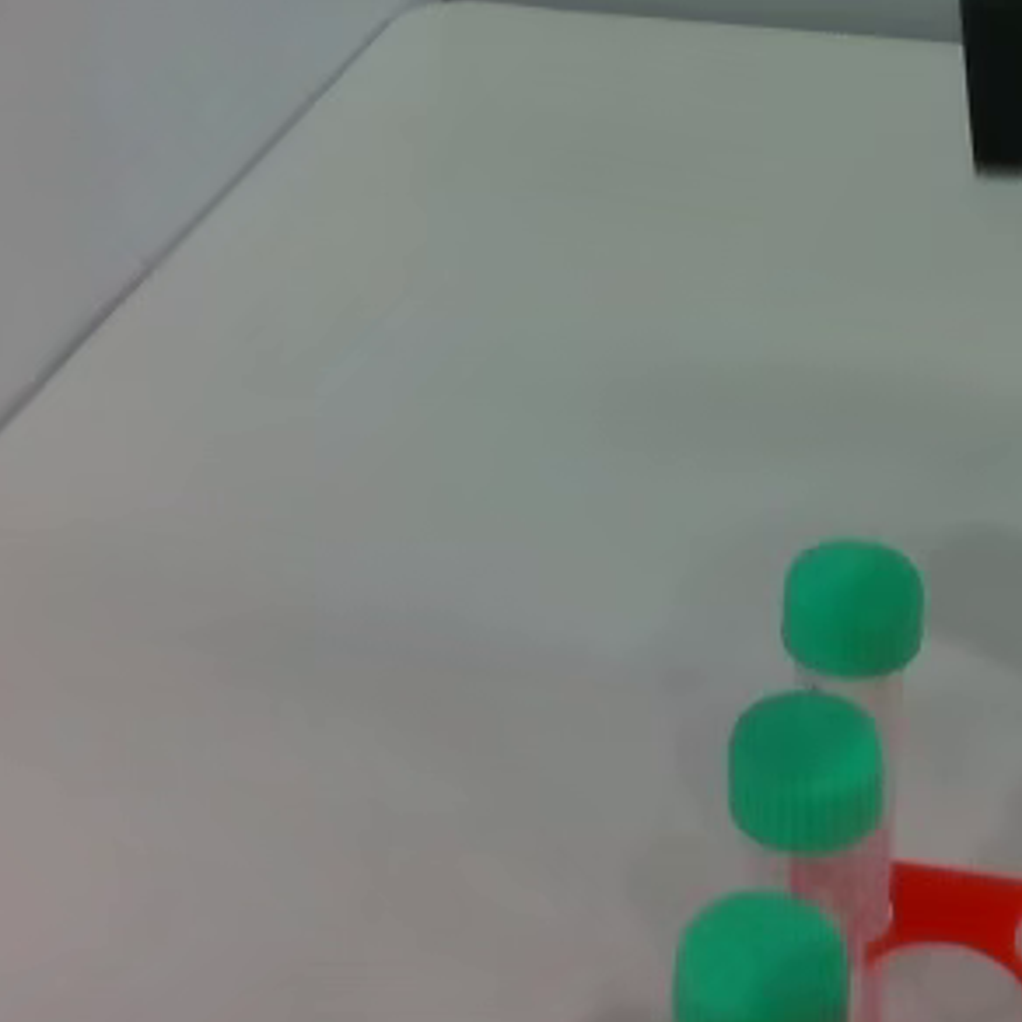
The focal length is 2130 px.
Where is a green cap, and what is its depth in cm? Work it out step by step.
Position in the image: (806, 747)
Edges: (806, 694), (806, 852)
Apparent size = 852 - 694 = 158 px
Actual size ≈ 2.1 cm
Distance = focal length · actual size / apparent size = 2130 · 2.1 / 158 = 28.3 cm
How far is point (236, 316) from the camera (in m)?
0.60
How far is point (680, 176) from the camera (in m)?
0.69
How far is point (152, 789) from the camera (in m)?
0.43
